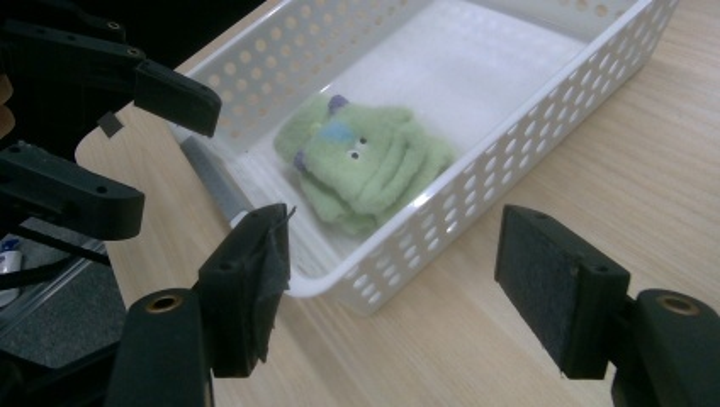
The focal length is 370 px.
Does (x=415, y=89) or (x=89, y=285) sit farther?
(x=89, y=285)

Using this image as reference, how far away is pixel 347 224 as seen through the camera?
240 millimetres

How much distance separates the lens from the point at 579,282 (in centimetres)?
6.8

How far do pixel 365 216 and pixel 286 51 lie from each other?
162 mm

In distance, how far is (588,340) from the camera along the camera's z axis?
0.070 metres

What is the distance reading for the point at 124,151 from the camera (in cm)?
38.9

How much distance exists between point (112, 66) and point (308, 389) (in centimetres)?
19.5

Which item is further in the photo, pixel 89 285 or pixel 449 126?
pixel 89 285

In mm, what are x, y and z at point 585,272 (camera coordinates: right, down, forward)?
(42, 13, 68)

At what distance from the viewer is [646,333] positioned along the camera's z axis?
6.1 cm

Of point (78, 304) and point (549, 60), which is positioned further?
point (78, 304)

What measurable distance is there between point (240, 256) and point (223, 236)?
0.235 meters

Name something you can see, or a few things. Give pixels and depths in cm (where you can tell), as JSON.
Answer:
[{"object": "toy", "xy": [365, 165], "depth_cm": 22.7}, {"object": "basket", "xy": [544, 111]}]

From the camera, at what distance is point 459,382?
193mm

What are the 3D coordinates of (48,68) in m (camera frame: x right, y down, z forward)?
(-0.132, -0.057, 0.156)

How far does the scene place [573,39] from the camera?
281 mm

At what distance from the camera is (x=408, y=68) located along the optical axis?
321mm

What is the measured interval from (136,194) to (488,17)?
1.037 ft
